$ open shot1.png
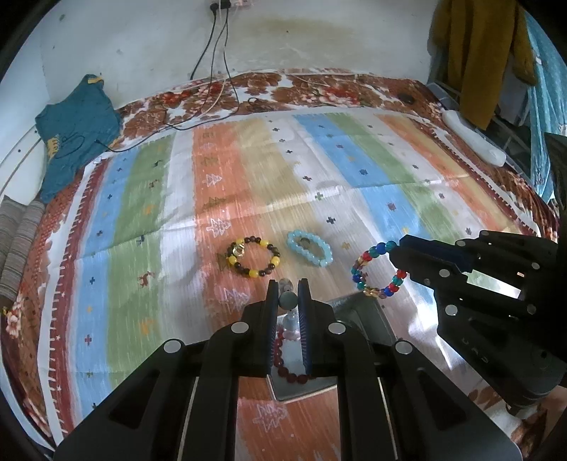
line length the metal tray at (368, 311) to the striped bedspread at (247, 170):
36.1 cm
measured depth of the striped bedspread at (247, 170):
45.0 cm
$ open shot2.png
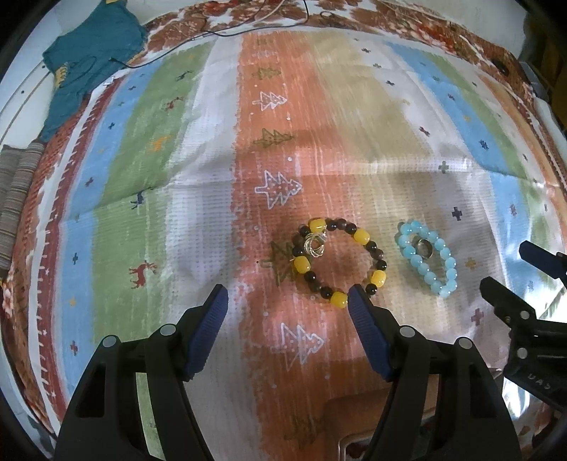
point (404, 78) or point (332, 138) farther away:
point (404, 78)
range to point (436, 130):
21.7 cm
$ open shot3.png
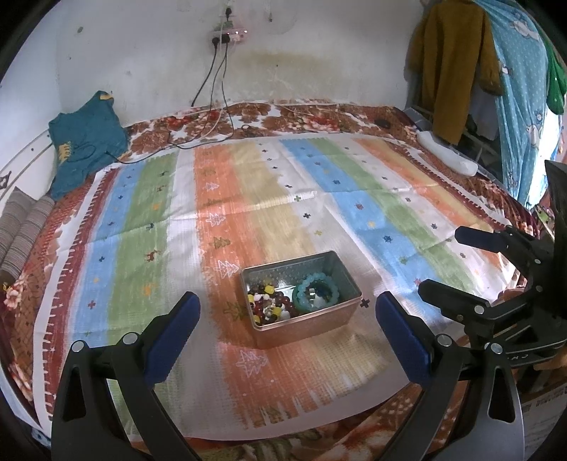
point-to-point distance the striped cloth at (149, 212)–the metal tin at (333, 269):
42.3 cm
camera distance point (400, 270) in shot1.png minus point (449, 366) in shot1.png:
-6.0 cm
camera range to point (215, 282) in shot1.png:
29.4 cm
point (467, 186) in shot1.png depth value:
49.0 cm
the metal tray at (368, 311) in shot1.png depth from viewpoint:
23.8 cm
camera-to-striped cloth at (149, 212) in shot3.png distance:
43.6 cm
